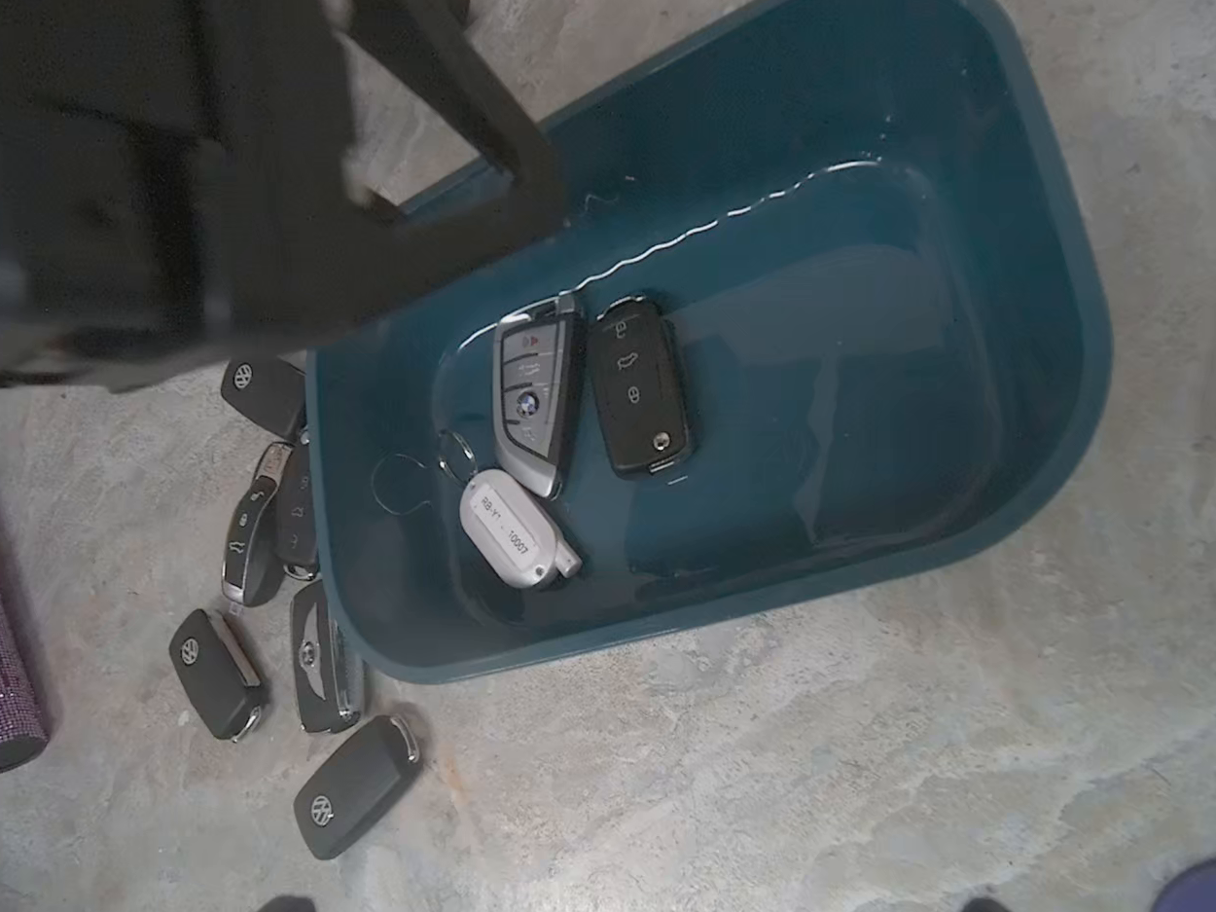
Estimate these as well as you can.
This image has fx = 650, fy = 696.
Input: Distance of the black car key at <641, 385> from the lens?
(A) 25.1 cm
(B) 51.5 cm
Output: A
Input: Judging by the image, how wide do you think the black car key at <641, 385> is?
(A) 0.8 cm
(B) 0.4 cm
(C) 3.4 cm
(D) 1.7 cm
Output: C
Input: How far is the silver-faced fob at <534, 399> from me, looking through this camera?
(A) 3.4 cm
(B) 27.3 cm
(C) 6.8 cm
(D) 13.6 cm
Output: B
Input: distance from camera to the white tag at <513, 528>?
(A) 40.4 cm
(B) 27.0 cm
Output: B
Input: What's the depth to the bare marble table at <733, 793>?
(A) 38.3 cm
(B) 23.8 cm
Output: B
